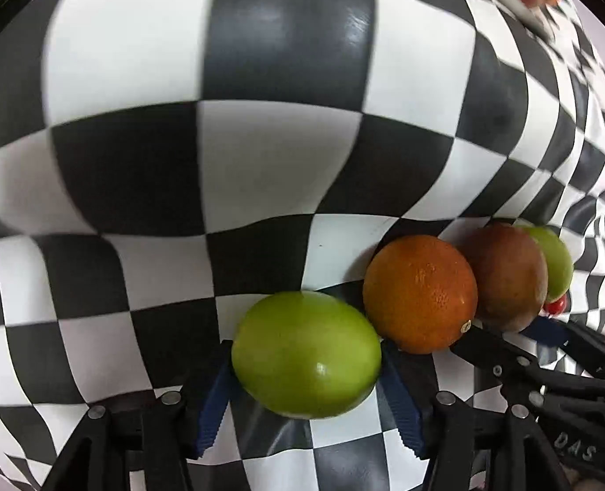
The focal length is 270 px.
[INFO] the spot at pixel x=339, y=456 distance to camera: 11.8 cm.
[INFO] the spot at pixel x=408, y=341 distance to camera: 10.2 cm.
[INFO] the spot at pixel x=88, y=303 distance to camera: 8.5 cm.
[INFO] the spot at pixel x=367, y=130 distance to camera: 7.4 cm.
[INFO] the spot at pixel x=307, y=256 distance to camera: 10.4 cm.
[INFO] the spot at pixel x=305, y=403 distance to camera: 8.2 cm.
